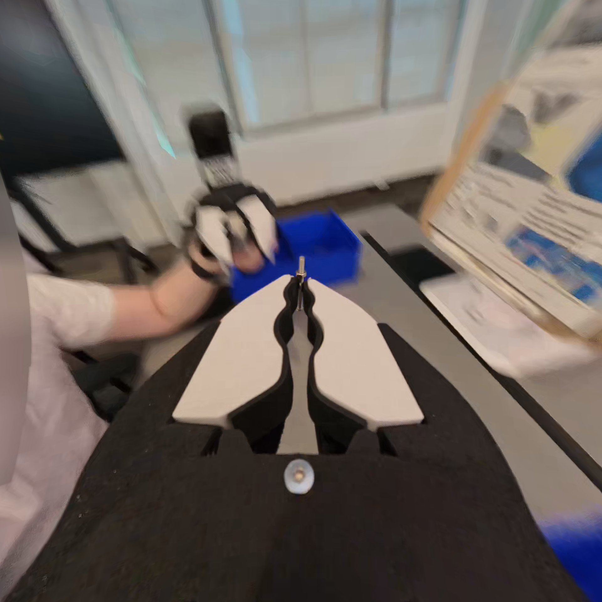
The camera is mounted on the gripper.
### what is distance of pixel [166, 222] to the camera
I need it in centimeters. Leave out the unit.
248

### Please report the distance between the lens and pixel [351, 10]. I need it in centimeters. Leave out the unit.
219

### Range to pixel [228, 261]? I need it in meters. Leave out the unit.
0.23

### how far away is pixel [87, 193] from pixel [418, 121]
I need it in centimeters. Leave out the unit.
351

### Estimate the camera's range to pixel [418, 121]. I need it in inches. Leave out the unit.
109

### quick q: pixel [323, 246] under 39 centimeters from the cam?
no

